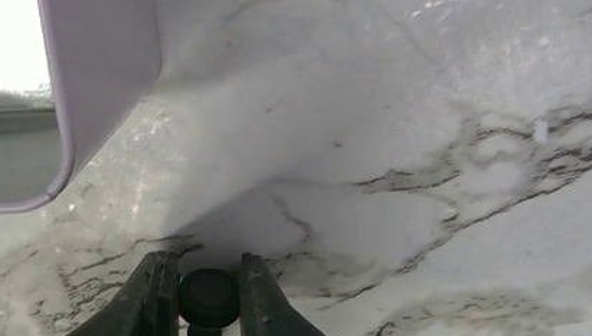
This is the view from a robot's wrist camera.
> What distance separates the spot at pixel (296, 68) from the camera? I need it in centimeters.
I'd estimate 13 centimeters.
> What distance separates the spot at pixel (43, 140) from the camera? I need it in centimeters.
I'd estimate 12 centimeters.
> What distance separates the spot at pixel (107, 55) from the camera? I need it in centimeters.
I'd estimate 10 centimeters.
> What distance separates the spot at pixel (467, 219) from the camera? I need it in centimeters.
I'd estimate 14 centimeters.
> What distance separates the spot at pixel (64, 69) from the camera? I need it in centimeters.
I'd estimate 8 centimeters.
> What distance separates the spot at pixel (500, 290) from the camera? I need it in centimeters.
I'd estimate 15 centimeters.
